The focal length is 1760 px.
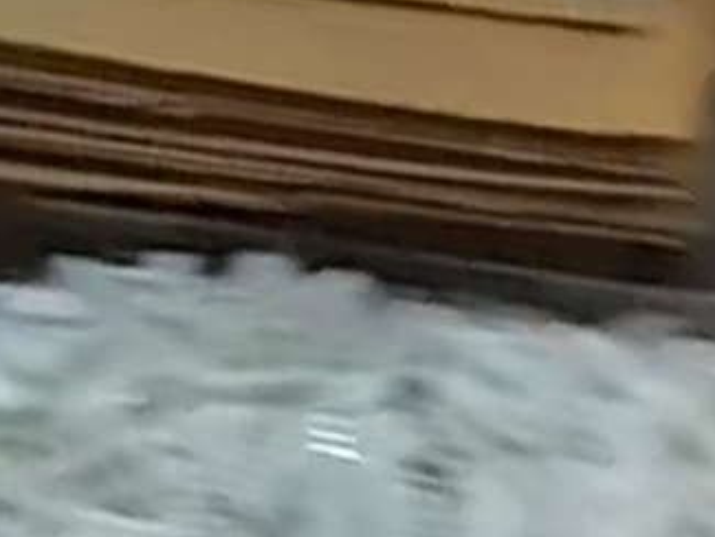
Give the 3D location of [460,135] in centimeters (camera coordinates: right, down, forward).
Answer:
(2.6, -3.3, 43.6)

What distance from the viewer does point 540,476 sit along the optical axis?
452 mm

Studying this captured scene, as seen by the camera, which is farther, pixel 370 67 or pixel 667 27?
pixel 370 67

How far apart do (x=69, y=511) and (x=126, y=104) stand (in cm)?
11.0

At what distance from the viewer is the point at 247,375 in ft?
1.536

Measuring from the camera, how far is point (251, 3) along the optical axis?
53.8 cm

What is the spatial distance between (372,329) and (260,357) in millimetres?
32

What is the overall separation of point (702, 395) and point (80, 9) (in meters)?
0.229

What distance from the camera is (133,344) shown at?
47.7 cm

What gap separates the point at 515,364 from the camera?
0.469 m

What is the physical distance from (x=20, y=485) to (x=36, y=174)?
0.345 feet

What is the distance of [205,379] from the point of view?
0.464 meters

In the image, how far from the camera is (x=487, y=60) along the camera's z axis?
51.9 centimetres

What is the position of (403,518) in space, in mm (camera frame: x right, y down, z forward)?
(12, 64, 455)

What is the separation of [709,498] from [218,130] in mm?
165

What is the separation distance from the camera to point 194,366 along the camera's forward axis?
1.533 feet

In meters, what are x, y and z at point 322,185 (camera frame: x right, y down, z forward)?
(-0.010, -0.023, 0.483)

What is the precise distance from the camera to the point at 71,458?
45.7 centimetres

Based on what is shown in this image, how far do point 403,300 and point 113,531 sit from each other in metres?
0.102
